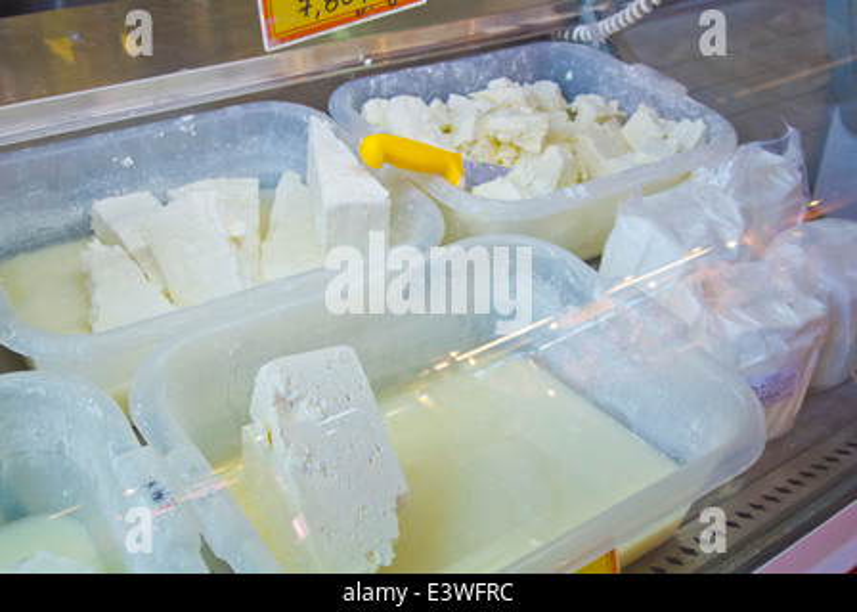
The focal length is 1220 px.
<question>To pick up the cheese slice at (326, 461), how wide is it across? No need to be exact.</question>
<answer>approx. 8 centimeters</answer>
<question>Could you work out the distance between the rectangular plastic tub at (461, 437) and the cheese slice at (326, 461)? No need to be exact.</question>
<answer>approx. 13 centimeters</answer>
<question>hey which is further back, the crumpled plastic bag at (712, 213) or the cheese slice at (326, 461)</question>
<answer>the crumpled plastic bag</answer>
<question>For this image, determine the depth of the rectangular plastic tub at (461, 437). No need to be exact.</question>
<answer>approx. 75 centimeters</answer>
